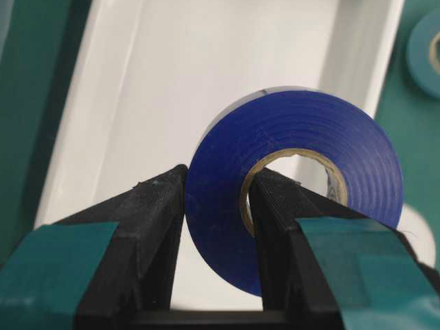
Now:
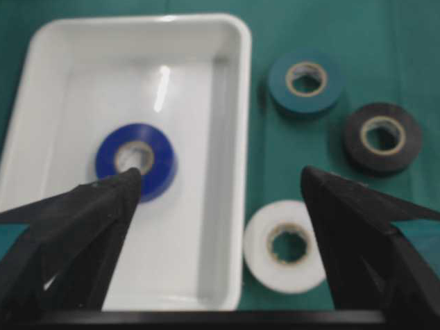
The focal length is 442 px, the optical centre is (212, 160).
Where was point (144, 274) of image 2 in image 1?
hidden
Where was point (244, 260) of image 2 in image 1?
hidden
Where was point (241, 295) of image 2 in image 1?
hidden
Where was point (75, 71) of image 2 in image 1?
out of view
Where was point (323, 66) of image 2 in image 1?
out of view
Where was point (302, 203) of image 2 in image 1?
[410, 209]
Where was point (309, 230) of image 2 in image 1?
[410, 240]
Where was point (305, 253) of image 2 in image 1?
hidden
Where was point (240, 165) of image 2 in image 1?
hidden
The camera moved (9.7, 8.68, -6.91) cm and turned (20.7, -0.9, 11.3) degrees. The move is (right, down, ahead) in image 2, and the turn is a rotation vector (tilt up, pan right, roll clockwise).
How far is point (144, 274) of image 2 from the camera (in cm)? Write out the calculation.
Match in image 1: hidden, so can't triangulate
Depth ~ 38.9 cm
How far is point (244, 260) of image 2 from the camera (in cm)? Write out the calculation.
Match in image 1: hidden, so can't triangulate
Depth ~ 38.0 cm
